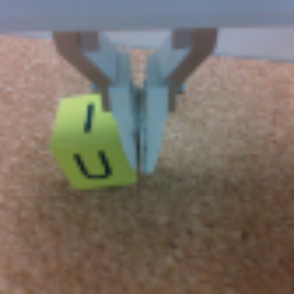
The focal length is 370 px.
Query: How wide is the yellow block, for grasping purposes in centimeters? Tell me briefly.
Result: Just about 2.9 cm.
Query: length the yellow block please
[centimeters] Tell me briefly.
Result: 4.5 cm or so.
